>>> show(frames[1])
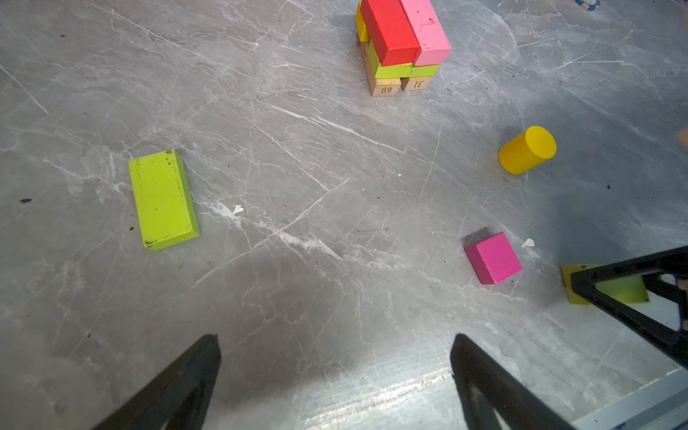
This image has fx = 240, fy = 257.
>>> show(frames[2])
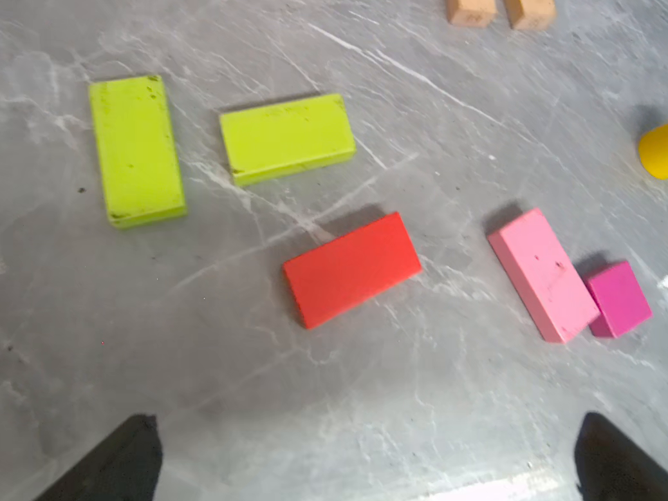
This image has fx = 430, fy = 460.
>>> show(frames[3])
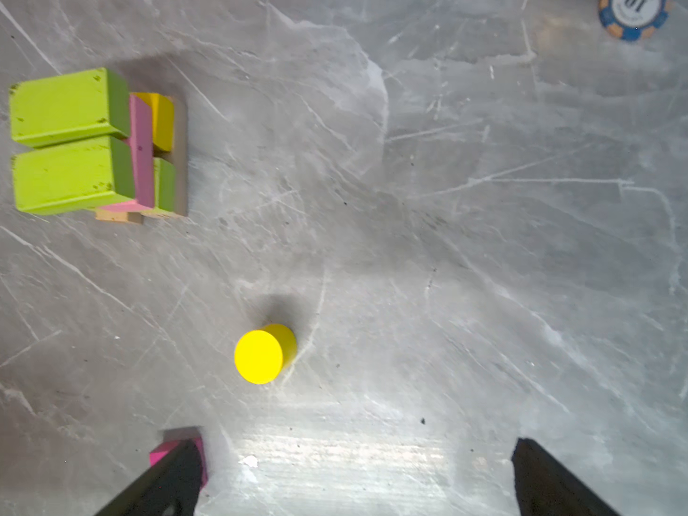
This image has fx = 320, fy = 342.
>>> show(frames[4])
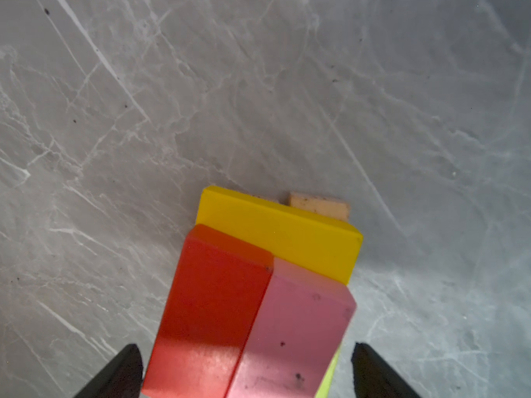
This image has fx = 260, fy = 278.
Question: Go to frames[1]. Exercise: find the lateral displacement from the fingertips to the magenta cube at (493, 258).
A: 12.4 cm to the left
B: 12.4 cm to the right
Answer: B

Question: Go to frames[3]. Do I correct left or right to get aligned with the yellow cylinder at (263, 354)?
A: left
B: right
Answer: A

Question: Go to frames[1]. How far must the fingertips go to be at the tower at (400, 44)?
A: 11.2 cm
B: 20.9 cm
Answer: B

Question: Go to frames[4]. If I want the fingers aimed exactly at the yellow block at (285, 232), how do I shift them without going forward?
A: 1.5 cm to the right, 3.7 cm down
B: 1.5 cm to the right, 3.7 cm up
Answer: B

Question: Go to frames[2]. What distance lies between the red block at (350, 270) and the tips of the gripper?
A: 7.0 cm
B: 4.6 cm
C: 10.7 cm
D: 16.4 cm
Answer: C

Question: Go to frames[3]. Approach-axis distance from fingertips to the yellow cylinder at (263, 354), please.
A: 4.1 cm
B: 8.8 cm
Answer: B

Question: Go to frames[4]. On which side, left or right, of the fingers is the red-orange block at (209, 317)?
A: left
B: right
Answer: A

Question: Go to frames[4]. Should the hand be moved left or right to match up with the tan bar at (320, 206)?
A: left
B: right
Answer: B

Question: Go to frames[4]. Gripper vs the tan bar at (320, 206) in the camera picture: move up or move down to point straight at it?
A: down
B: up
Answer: B

